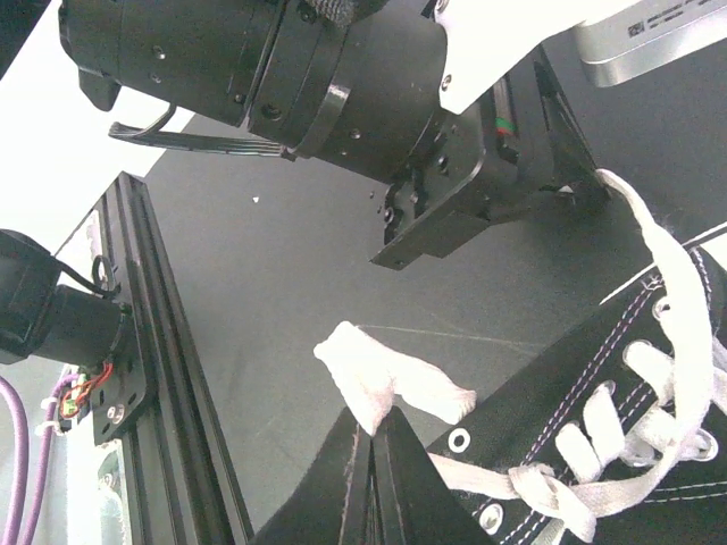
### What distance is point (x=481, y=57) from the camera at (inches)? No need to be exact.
~5 inches

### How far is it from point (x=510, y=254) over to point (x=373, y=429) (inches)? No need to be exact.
~6 inches

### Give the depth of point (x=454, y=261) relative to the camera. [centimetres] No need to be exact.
~24 centimetres

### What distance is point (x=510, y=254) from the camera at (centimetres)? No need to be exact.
~22 centimetres

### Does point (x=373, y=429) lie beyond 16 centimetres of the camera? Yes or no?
No

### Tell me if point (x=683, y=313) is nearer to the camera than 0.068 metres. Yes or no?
No

